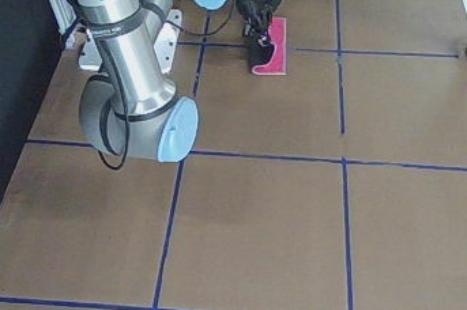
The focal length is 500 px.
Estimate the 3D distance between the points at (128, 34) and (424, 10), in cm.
114.2
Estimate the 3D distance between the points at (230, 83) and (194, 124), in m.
0.504
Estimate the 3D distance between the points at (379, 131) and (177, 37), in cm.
64.0
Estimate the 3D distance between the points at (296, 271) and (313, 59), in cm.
66.1
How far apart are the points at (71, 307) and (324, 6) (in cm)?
114.4
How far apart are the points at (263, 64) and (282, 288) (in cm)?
65.2
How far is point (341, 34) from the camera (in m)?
1.508
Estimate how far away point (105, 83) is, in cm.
95.3
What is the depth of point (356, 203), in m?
1.173
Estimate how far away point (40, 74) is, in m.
1.534
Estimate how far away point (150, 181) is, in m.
1.203
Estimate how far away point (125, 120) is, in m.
0.844
